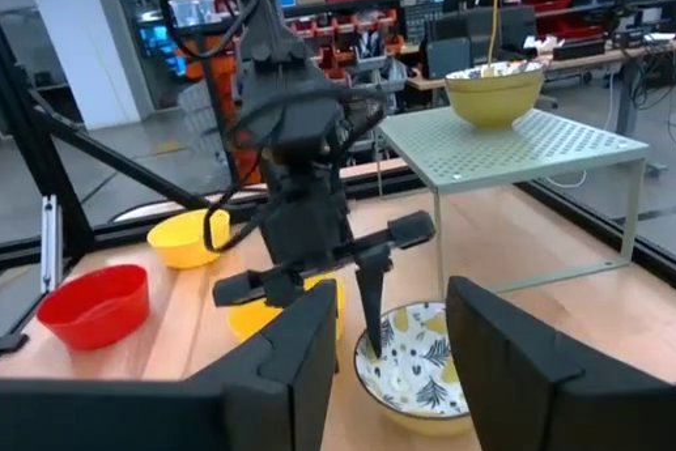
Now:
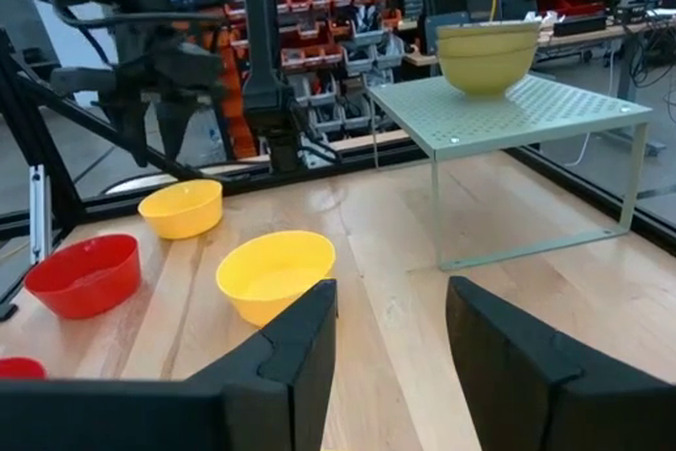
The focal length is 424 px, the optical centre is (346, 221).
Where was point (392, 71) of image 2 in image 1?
[395, 95]
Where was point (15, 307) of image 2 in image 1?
[25, 338]
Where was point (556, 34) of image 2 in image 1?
[556, 58]
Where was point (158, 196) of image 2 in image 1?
[167, 225]
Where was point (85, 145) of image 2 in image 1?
[92, 167]
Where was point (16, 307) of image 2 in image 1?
[26, 338]
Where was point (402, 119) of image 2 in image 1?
[407, 155]
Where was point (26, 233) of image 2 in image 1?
[37, 261]
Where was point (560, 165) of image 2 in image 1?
[560, 194]
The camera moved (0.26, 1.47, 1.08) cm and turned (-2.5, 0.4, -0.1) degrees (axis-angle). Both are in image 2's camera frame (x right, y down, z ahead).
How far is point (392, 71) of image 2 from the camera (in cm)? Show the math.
Match in image 1: (395, 95)
Lens distortion: small
Corrected for the turn = (395, 95) rotated by (2.5, -0.4, 0.1) degrees = (393, 75)
Shift in y = 75 - 71 = 4 px, too small to triangulate
Estimated depth ~ 228.1 cm
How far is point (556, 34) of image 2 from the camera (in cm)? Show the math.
Match in image 1: (556, 58)
Lens distortion: small
Corrected for the turn = (556, 58) rotated by (2.5, -0.4, 0.1) degrees = (556, 37)
Shift in y = 37 - 34 = 3 px, too small to triangulate
Estimated depth ~ 234.7 cm
